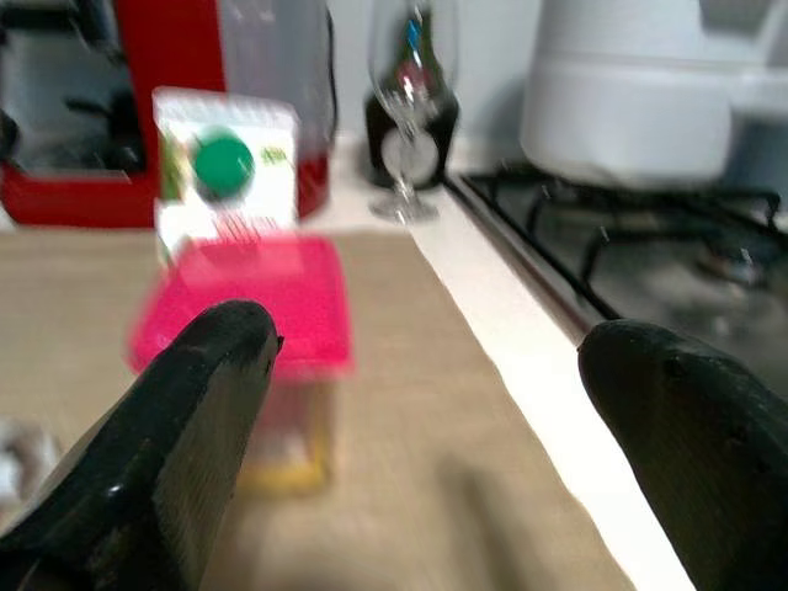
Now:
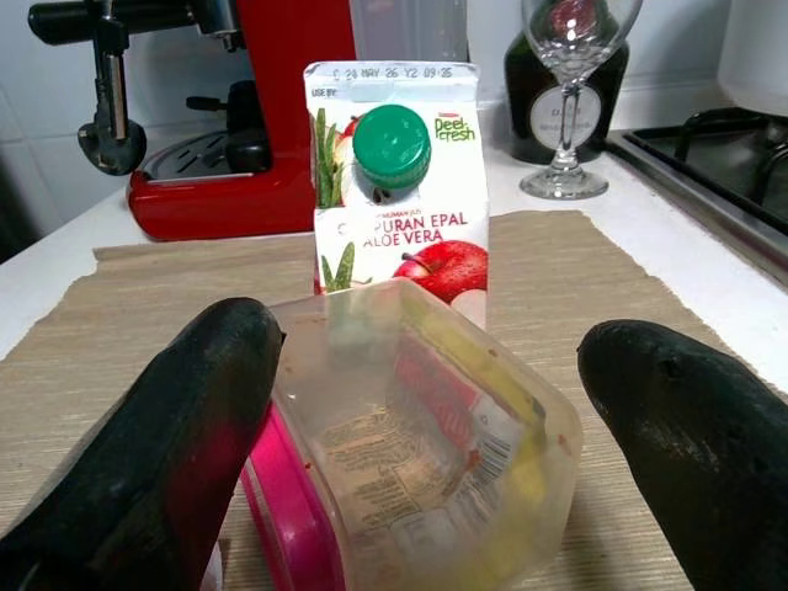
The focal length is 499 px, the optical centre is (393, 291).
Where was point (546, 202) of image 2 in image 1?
[386, 222]
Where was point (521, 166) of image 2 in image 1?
[375, 191]
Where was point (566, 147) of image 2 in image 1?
[405, 179]
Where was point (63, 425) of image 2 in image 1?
out of view
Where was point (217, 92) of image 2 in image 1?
[99, 99]
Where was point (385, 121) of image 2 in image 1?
[220, 143]
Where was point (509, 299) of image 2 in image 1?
hidden
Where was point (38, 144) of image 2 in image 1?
out of view
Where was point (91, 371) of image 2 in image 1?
out of view
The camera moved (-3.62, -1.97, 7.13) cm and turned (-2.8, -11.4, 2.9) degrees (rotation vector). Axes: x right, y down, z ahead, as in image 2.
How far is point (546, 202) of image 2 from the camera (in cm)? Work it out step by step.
Match in image 1: (386, 222)
Lens distortion: small
Corrected for the turn = (386, 222) rotated by (2.8, 11.4, -2.9) degrees = (482, 193)
Shift in x = 482 - 546 = -64 px
Pixels from centre = 482 - 393 = 89 px
Depth = (focal length * move right - pixels from centre * move ahead) / shift = (499 * (-3.62) - 89 * 7.13) / (-64) = (-1806.38 - 634.57) / (-64) = -2440.95 / (-64) = 38.1 cm
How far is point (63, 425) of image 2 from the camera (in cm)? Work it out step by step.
Match in image 1: out of view, so can't triangulate
Depth: about 19.8 cm
